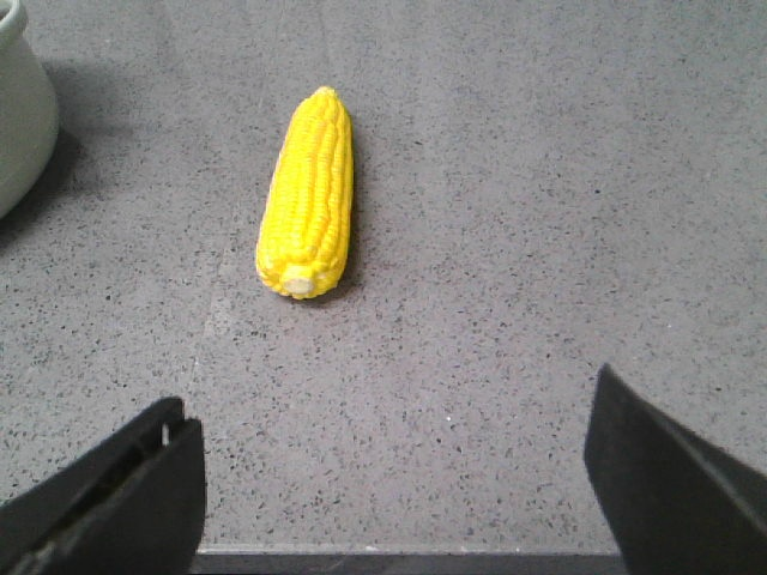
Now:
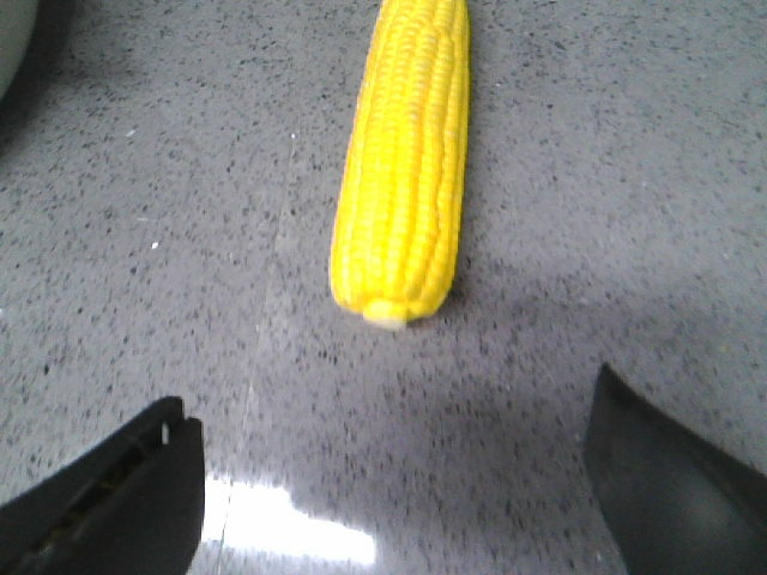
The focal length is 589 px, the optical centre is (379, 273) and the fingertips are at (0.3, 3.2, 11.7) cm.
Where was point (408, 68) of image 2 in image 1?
[305, 138]
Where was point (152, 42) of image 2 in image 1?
[134, 166]
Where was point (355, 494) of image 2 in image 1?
[280, 422]
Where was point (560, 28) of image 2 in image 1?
[418, 134]
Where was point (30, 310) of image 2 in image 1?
[23, 332]
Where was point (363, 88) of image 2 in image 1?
[278, 157]
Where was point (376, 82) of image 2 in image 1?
[286, 148]
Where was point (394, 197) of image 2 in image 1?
[297, 199]
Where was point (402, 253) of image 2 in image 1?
[302, 227]
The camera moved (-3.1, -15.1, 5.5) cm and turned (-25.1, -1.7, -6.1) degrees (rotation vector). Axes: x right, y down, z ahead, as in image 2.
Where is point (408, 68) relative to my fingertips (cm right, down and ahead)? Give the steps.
In image 1: (305, 138)
Lens distortion: small
With the camera's turn undone = (305, 138) rotated by (25.1, 1.7, 6.1) degrees = (342, -195)
Shift in y = -195 - 68 = -263 px
Pixels from centre = -195 - 273 = -468 px
Depth = (focal length · move down - pixels from centre · move ahead) / shift = (589 · (-15.1) - (-468) · 5.5) / (-263) = (-8893.9 - (-2574)) / (-263) = -6319.9 / (-263) = 24.0 cm
Right of the camera = (x - centre x) · depth / focal length = (408 - 379) · 24.0 / 589 = 1.2 cm
Down from the camera = (y - centre y) · depth / focal length = (68 - 273) · 24.0 / 589 = -8.4 cm
From the fingertips = (right, down, depth) - fingertips = (1.2, -8.4, 24.0) - (0.3, 3.2, 11.7) = (0.9, -11.6, 12.3) cm
Between the fingers? no
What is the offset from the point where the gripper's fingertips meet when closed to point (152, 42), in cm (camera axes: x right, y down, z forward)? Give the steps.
In image 1: (134, 166)
Lens distortion: small
With the camera's turn undone = (134, 166) rotated by (25.1, 1.7, 6.1) degrees = (135, -174)
Shift in y = -174 - 42 = -216 px
Pixels from centre = -174 - 273 = -447 px
Depth = (focal length · move down - pixels from centre · move ahead) / shift = (589 · (-15.1) - (-447) · 5.5) / (-216) = (-8893.9 - (-2458.5)) / (-216) = -6435.4 / (-216) = 29.8 cm
Right of the camera = (x - centre x) · depth / focal length = (152 - 379) · 29.8 / 589 = -11.5 cm
Down from the camera = (y - centre y) · depth / focal length = (42 - 273) · 29.8 / 589 = -11.7 cm
From the fingertips = (right, down, depth) - fingertips = (-11.5, -11.7, 29.8) - (0.3, 3.2, 11.7) = (-11.8, -14.9, 18.1) cm
Between the fingers? no
